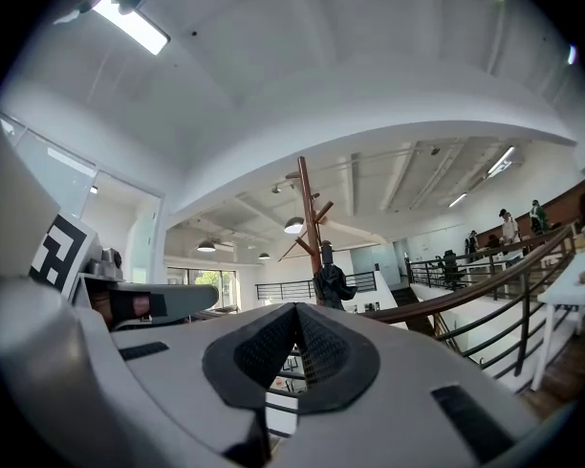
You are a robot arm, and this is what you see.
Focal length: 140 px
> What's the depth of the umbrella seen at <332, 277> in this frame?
1.3 ft.
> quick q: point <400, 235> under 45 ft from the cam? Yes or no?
Yes.
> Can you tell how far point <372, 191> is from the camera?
15.1 ft.
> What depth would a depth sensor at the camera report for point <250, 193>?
13.5 ft.
